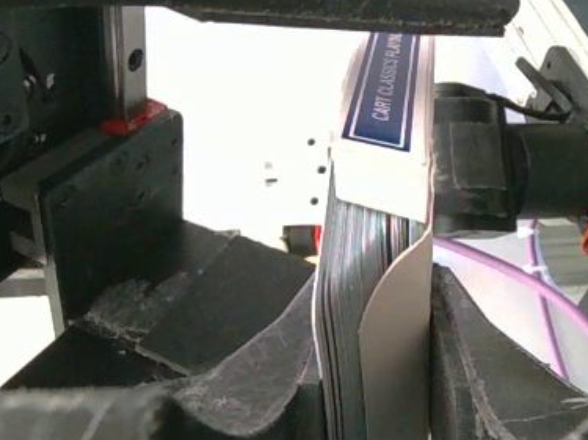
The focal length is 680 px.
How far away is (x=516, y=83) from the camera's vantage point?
541mm

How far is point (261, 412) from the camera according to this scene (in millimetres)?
74

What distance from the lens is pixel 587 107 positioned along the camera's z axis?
42.7 cm

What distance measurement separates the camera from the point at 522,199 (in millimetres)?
401

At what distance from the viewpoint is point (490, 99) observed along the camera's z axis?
1.315ft

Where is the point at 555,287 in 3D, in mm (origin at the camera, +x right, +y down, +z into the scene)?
(189, 49, 472)

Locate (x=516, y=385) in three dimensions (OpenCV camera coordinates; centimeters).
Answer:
(2.6, 2.0, 7.8)

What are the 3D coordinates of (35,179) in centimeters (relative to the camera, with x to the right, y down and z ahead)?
(-5.7, -0.9, 16.1)

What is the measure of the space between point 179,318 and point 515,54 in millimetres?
451

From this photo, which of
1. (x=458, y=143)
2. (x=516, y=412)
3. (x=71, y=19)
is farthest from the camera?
(x=458, y=143)

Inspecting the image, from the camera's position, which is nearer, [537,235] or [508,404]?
[508,404]

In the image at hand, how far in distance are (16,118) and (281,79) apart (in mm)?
573

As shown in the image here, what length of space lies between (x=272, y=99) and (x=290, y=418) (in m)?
0.654

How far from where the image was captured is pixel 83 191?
0.552 ft

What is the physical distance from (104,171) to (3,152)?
0.022 meters

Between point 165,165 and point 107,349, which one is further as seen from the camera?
point 165,165

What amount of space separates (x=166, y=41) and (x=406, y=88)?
1.895ft

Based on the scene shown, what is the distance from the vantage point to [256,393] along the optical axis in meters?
0.080

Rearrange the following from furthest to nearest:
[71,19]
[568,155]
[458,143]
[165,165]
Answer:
[568,155]
[458,143]
[165,165]
[71,19]

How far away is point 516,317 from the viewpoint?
552 mm

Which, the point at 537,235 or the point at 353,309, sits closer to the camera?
the point at 353,309

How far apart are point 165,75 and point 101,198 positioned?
1.762 ft

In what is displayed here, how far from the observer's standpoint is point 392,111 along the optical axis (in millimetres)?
124
